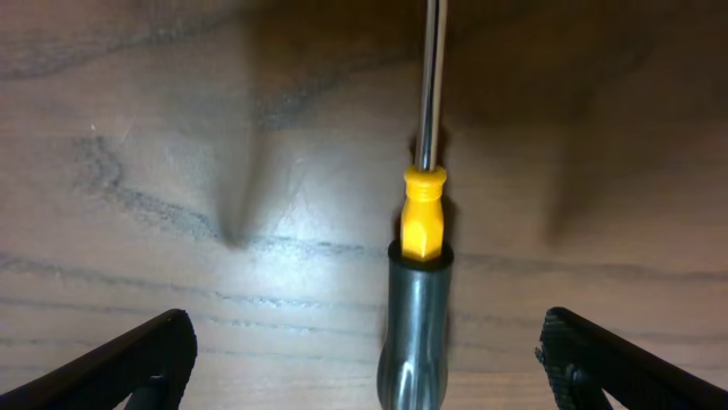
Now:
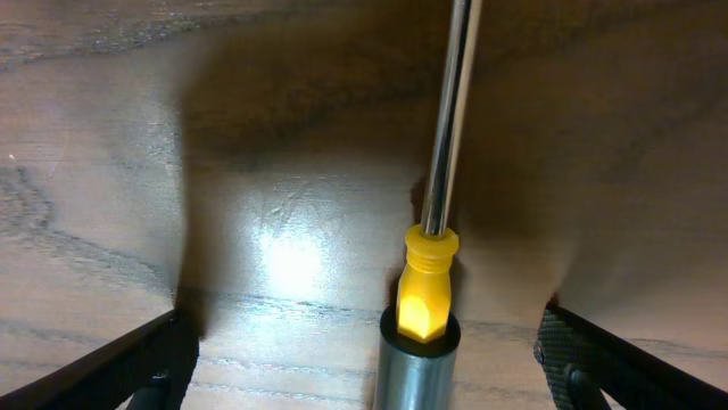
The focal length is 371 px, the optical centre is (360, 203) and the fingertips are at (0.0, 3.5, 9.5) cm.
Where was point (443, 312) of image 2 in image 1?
[437, 235]
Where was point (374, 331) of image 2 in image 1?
[383, 267]
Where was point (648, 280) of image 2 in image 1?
[614, 210]
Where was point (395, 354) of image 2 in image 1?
[400, 272]
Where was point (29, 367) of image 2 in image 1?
[98, 311]
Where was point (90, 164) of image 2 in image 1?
[153, 131]
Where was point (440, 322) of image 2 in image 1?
[436, 244]
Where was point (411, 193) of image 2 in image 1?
[407, 141]
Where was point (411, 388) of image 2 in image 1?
[415, 301]
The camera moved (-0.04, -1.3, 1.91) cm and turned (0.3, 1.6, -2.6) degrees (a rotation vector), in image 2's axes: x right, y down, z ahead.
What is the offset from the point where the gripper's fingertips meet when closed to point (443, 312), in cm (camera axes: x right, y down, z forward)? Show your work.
In image 1: (437, 235)
Lens distortion: small
Without the rotation = (437, 235) rotated by (-0.3, -1.6, 2.6) degrees = (425, 240)
Parallax in y = 240 - 312 = -72 px
Pixels from centre = 240 - 203 = 37 px
Depth = (focal length * move down - pixels from centre * move ahead) / parallax = (371 * (-1.3) - 37 * 1.91) / (-72) = (-482.3 - 70.67) / (-72) = -552.97 / (-72) = 7.7 cm
Right of the camera = (x - centre x) * depth / focal length = (443 - 360) * 7.7 / 371 = 1.7 cm
Down from the camera = (y - centre y) * depth / focal length = (312 - 203) * 7.7 / 371 = 2.3 cm
Offset = (right, down, depth) - fingertips = (1.7, 2.3, 7.7) - (0.0, 3.5, 9.5) = (1.7, -1.2, -1.8) cm
Between the fingers? no
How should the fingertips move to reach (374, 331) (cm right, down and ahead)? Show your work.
In image 1: (383, 267)
Lens distortion: small
Without the rotation = (383, 267) rotated by (-0.3, -1.6, 2.6) degrees = (370, 270)
Parallax in y = 270 - 331 = -61 px
Pixels from centre = 270 - 203 = 67 px
Depth = (focal length * move down - pixels from centre * move ahead) / parallax = (371 * (-1.3) - 67 * 1.91) / (-61) = (-482.3 - 127.97) / (-61) = -610.27 / (-61) = 10.0 cm
Right of the camera = (x - centre x) * depth / focal length = (374 - 360) * 10.0 / 371 = 0.4 cm
Down from the camera = (y - centre y) * depth / focal length = (331 - 203) * 10.0 / 371 = 3.5 cm
Offset = (right, down, depth) - fingertips = (0.4, 3.5, 10.0) - (0.0, 3.5, 9.5) = (0.4, 0.0, 0.5) cm
Between the fingers? yes
